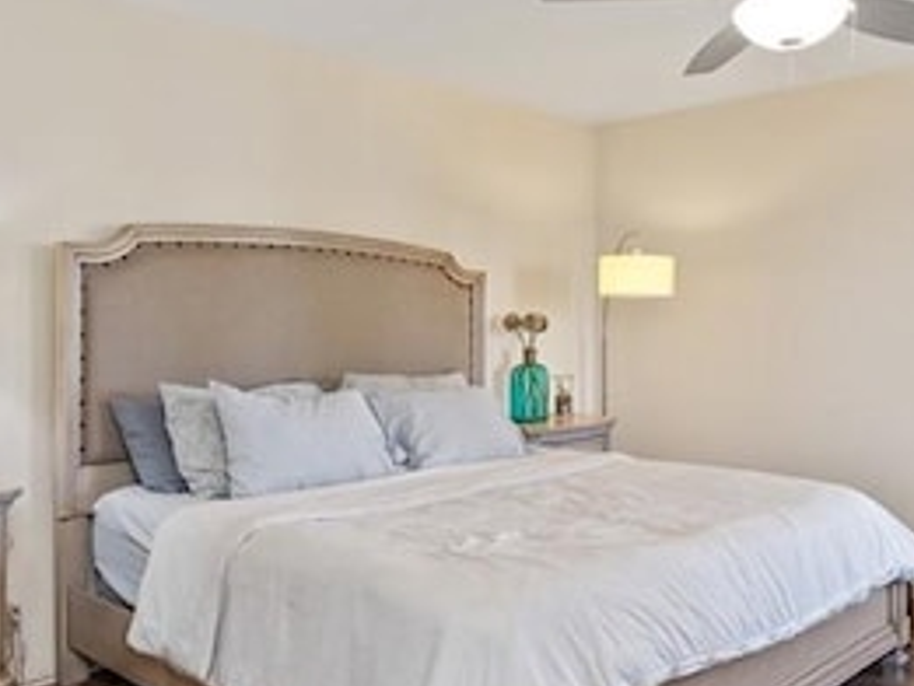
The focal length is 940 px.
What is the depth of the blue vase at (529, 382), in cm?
501.6
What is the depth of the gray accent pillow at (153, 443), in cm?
341.2
